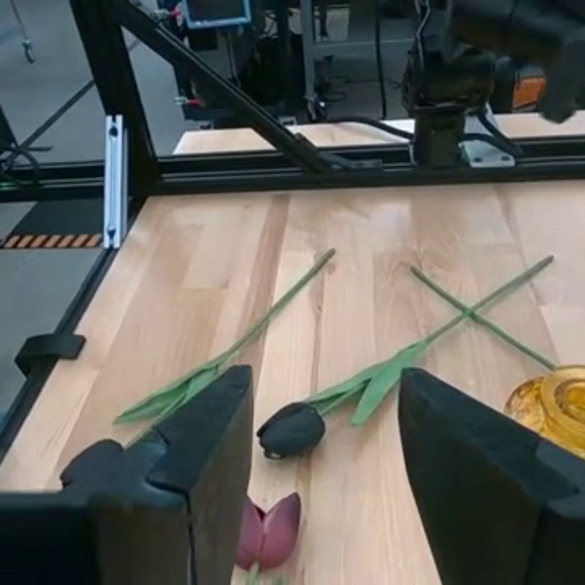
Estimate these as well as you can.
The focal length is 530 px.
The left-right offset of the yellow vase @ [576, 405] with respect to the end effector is 137 millimeters to the right.
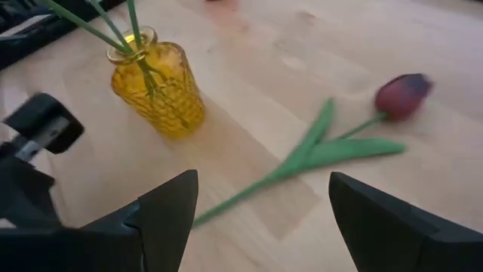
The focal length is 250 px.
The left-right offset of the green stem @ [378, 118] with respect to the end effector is 114 millimeters to the right.
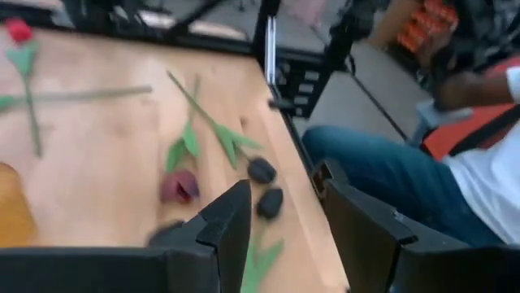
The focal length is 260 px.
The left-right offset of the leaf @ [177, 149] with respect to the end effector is 139 millimeters to the left.
